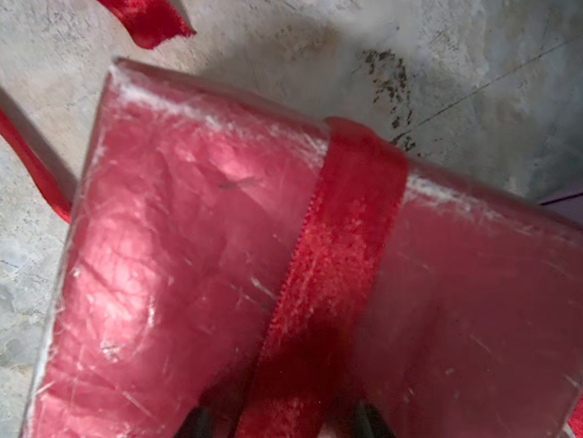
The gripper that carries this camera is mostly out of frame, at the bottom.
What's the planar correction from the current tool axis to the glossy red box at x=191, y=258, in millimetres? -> Left by 20 mm / up by 40 mm.
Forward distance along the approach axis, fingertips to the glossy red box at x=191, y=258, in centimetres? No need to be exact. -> 1 cm.
